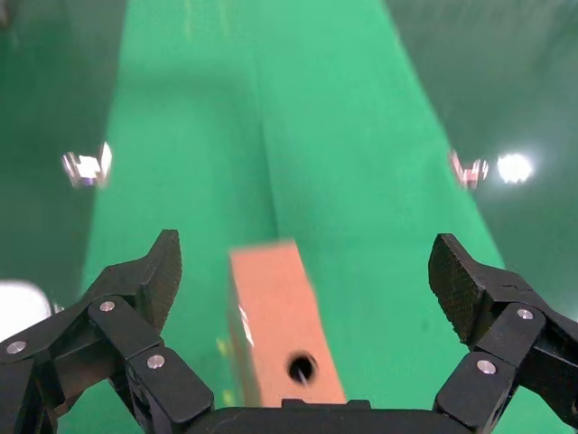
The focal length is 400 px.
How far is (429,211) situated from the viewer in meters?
0.656

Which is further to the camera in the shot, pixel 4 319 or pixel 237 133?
pixel 237 133

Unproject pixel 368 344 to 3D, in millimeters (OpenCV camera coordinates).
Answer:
(108, 171, 530)

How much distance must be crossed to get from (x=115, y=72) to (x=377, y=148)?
565mm

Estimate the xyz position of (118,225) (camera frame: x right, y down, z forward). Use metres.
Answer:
(-0.272, 0.014, 0.623)

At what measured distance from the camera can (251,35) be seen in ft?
2.970

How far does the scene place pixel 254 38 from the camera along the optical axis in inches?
35.43

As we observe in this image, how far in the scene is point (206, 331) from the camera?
531 mm

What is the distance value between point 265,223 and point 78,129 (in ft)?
1.351

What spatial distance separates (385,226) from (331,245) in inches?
3.86

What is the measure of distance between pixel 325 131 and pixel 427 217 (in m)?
0.251

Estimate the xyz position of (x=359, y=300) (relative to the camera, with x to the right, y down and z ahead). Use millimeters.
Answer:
(101, 120, 565)

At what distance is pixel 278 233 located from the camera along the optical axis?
24.46 inches

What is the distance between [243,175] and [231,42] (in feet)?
1.266

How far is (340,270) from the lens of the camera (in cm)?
59.0

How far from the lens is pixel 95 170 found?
26.82 inches

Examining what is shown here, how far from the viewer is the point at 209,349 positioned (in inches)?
20.39

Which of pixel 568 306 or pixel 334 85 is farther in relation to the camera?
pixel 334 85

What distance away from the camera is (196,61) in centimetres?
84.9

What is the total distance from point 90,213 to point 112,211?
35mm
